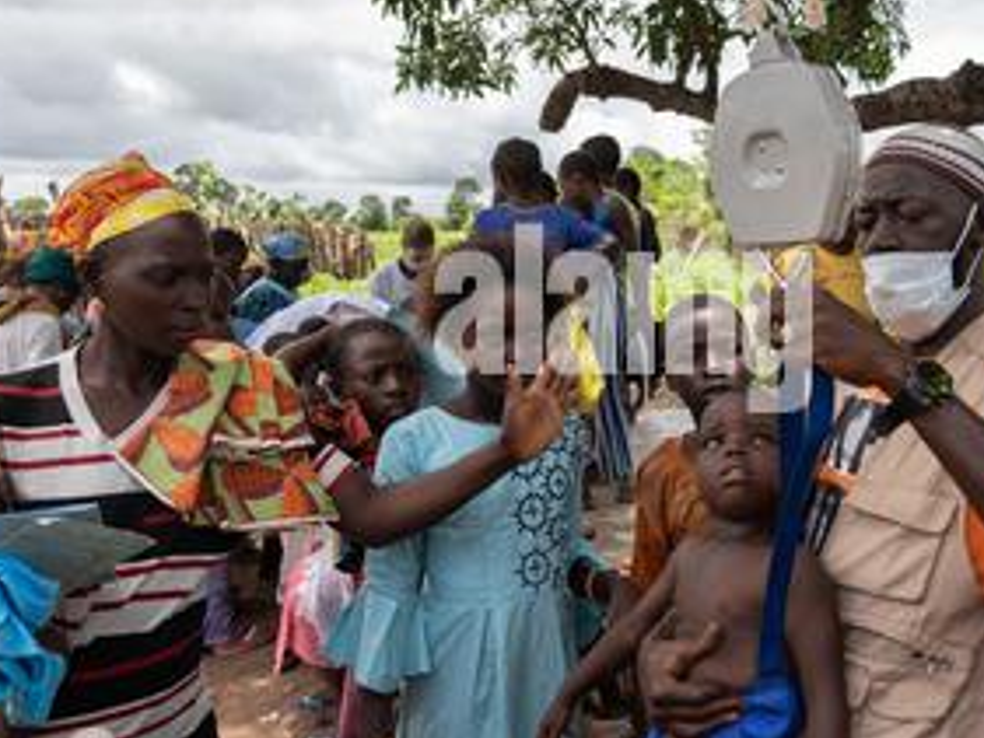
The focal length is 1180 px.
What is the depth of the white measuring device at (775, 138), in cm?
137.5
